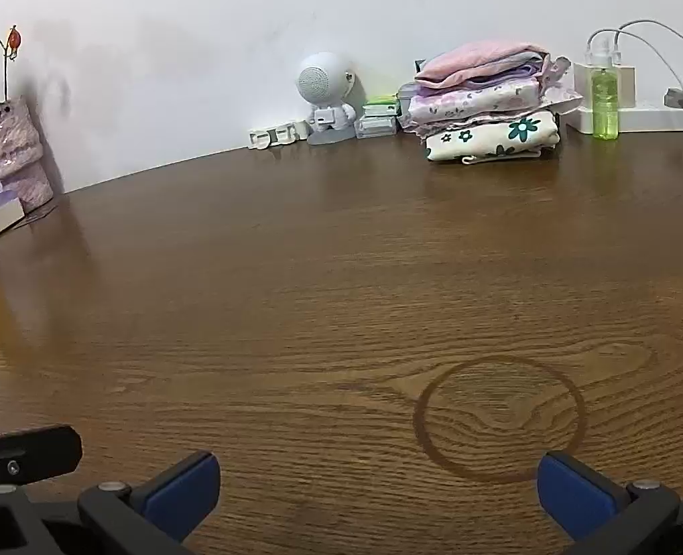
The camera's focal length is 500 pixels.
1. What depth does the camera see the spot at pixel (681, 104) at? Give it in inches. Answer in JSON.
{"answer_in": 20.8}
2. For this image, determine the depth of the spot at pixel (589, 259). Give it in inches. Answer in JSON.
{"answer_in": 12.3}
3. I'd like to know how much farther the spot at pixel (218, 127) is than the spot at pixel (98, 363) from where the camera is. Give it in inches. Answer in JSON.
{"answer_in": 19.3}
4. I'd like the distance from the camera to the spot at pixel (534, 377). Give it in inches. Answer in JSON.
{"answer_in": 9.0}
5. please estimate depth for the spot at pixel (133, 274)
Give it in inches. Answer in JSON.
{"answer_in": 17.7}
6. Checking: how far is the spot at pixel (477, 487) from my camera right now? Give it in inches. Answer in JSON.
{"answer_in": 7.2}
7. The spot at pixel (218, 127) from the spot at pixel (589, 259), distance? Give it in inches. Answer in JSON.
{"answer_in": 26.7}
